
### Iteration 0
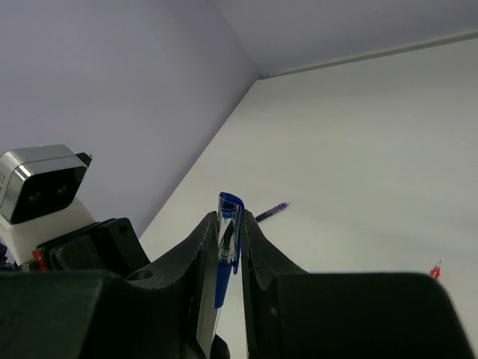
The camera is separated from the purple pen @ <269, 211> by 0.492 m.
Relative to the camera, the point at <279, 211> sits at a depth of 0.480 m.
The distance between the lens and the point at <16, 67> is 0.541 m.
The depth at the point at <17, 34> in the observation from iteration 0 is 0.536 m.
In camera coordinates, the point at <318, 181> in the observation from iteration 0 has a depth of 0.471 m.

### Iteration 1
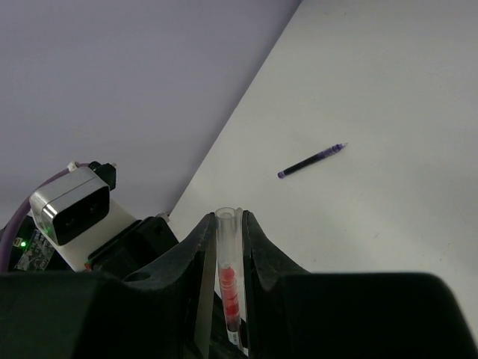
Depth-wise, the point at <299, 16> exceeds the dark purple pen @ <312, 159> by 0.215 m.
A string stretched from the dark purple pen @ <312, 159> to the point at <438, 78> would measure 0.178 m.
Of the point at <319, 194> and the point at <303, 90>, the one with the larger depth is the point at <303, 90>.

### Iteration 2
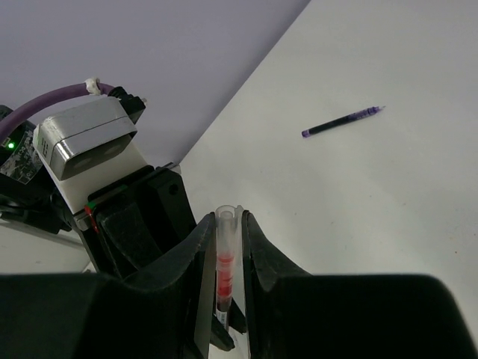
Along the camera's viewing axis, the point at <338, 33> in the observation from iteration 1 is 0.516 m out.

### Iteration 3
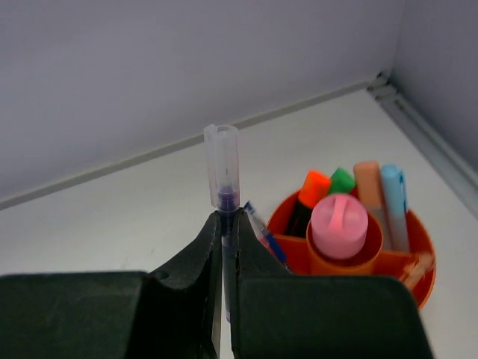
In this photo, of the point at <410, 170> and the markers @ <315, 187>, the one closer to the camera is the markers @ <315, 187>.
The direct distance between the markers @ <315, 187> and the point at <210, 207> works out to 0.193 m.
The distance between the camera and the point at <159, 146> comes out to 0.564 m.
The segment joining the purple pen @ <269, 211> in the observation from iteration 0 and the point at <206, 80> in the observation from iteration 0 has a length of 0.454 m.
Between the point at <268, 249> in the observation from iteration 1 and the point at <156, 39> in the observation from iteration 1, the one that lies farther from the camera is the point at <156, 39> in the observation from iteration 1.
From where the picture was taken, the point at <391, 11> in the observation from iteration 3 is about 0.465 m away.
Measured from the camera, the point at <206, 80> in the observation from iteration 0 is 0.783 m away.
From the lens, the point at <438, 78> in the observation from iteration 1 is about 0.335 m away.
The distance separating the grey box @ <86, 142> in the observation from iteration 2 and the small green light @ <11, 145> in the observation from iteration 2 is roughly 0.085 m.
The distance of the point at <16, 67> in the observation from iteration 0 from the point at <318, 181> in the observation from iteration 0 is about 0.584 m.
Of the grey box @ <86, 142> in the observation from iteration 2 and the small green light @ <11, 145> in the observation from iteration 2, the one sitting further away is the small green light.
